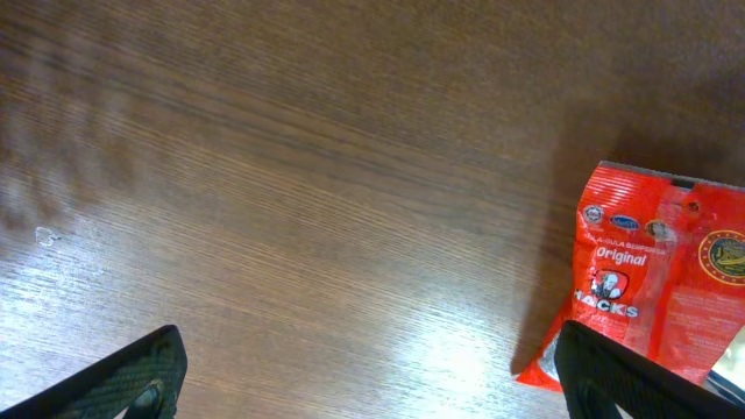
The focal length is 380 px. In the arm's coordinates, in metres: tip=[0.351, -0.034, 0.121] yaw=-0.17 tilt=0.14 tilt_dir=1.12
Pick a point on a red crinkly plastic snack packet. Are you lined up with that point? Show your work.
Red crinkly plastic snack packet: at (658, 263)
Spot straight below the gripper: (363, 197)
Offset right in the picture ≈ 0.153 m
Offset up in the picture ≈ -0.023 m
Picture right, in the arm's axes = (cos(yaw), sin(yaw)) = (cos(-0.17), sin(-0.17)) = (0.986, -0.169)
Picture up, in the arm's axes = (-sin(yaw), cos(yaw)) = (0.169, 0.986)
Move = offset right × picture right + offset up × picture up = 0.153 × (0.986, -0.169) + (-0.023) × (0.169, 0.986) = (0.147, -0.049) m
New position = tip + move = (0.351, -0.034) + (0.147, -0.049) = (0.498, -0.083) m
Distance to move = √(0.147² + (-0.049)²) = 0.155 m
Lined up (within 0.02 m)? 0.155 ≥ 0.02, so no
